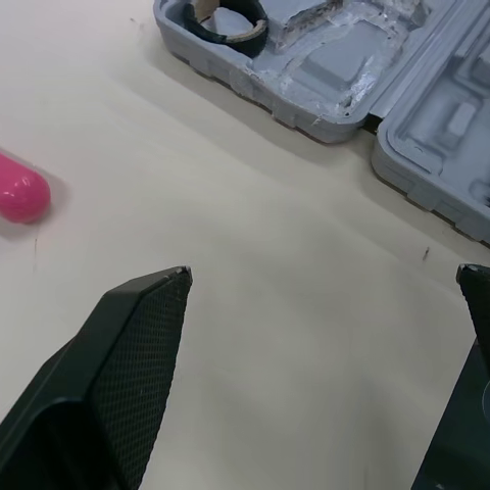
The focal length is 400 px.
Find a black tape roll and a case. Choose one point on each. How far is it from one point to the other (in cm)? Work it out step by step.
Black tape roll: pixel (249, 43), depth ≈ 20.2 cm
Case: pixel (449, 76), depth ≈ 22.0 cm
Offset across the image ≈ 10.9 cm
Depth offset = 22.0 − 20.2 = 1.8 cm
Total distance = √(offset across the image² + depth offset²) = √(10.9² + 1.8²) = 11.0 cm
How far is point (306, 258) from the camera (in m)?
0.178
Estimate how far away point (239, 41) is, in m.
0.199
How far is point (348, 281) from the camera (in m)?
0.175
